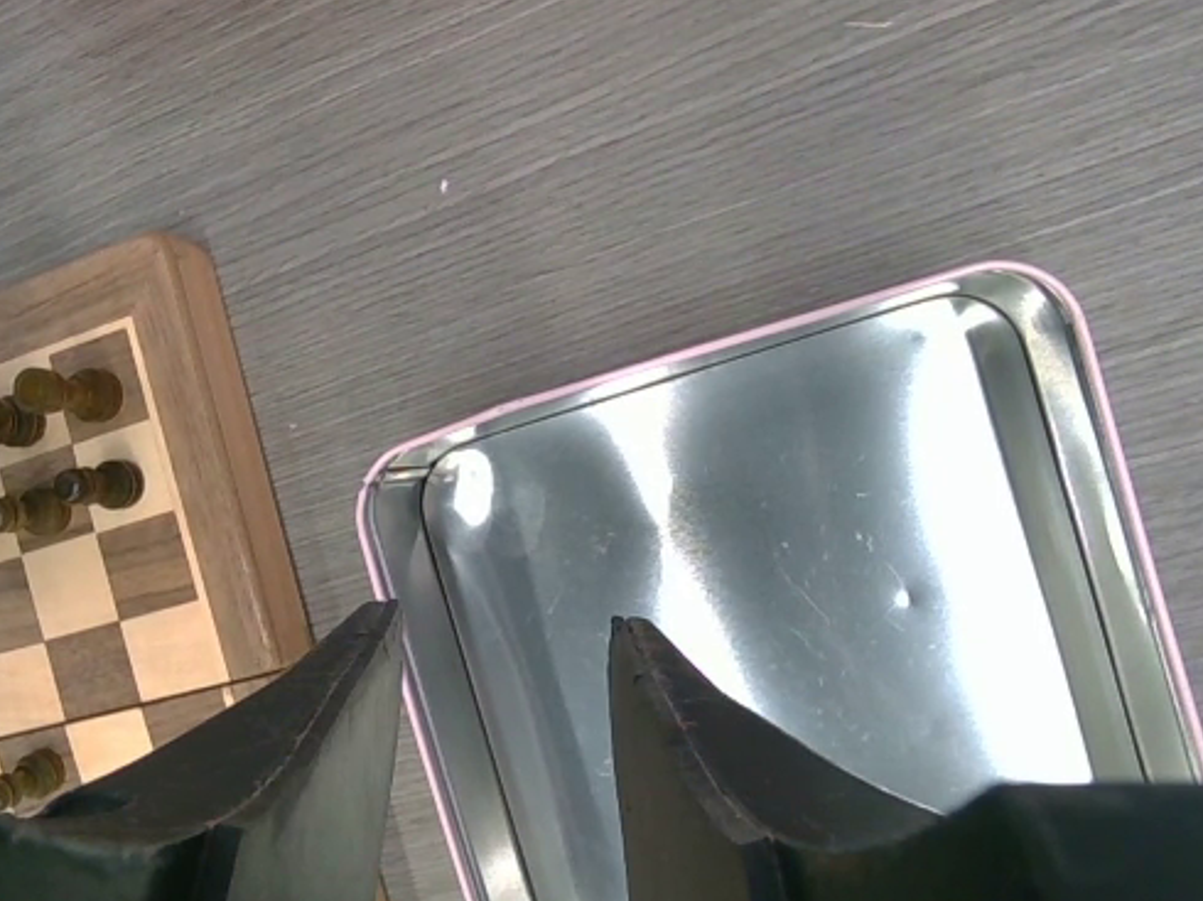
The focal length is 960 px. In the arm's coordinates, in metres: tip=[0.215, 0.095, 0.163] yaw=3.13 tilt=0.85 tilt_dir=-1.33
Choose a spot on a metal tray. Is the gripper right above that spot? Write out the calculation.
Metal tray: pixel (862, 502)
Going straight down, the gripper lands at: (645, 550)
Error right in the picture ≈ 0.062 m
Error up in the picture ≈ 0.016 m
Picture right, in the arm's axes = (cos(yaw), sin(yaw)) = (cos(3.13), sin(3.13)) = (-1.000, 0.012)
Picture up, in the arm's axes = (-sin(yaw), cos(yaw)) = (-0.012, -1.000)
Move = error right × picture right + error up × picture up = 0.062 × (-1.000, 0.012) + 0.016 × (-0.012, -1.000) = (-0.062, -0.015) m
New position = tip + move = (0.215, 0.095) + (-0.062, -0.015) = (0.153, 0.080) m
Length of the move = √((-0.062)² + (-0.015)²) = 0.064 m
Lined up (within 0.02 m)? 0.064 ≥ 0.02, so no
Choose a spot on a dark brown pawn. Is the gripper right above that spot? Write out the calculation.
Dark brown pawn: pixel (92, 396)
Going straight down, the gripper lands at: (645, 550)
Error right in the picture ≈ -0.168 m
Error up in the picture ≈ 0.046 m
Picture right, in the arm's axes = (cos(yaw), sin(yaw)) = (cos(3.13), sin(3.13)) = (-1.000, 0.012)
Picture up, in the arm's axes = (-sin(yaw), cos(yaw)) = (-0.012, -1.000)
Move = error right × picture right + error up × picture up = -0.168 × (-1.000, 0.012) + 0.046 × (-0.012, -1.000) = (0.167, -0.048) m
New position = tip + move = (0.215, 0.095) + (0.167, -0.048) = (0.382, 0.047) m
Length of the move = √(0.167² + (-0.048)²) = 0.174 m
Lined up (within 0.02 m)? 0.174 ≥ 0.02, so no
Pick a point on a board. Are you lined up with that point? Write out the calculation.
Board: pixel (109, 632)
Going straight down, the gripper lands at: (645, 550)
Error right in the picture ≈ -0.170 m
Error up in the picture ≈ -0.030 m
Picture right, in the arm's axes = (cos(yaw), sin(yaw)) = (cos(3.13), sin(3.13)) = (-1.000, 0.012)
Picture up, in the arm's axes = (-sin(yaw), cos(yaw)) = (-0.012, -1.000)
Move = error right × picture right + error up × picture up = -0.170 × (-1.000, 0.012) + (-0.030) × (-0.012, -1.000) = (0.170, 0.028) m
New position = tip + move = (0.215, 0.095) + (0.170, 0.028) = (0.385, 0.123) m
Length of the move = √(0.170² + 0.028²) = 0.172 m
Lined up (within 0.02 m)? 0.172 ≥ 0.02, so no
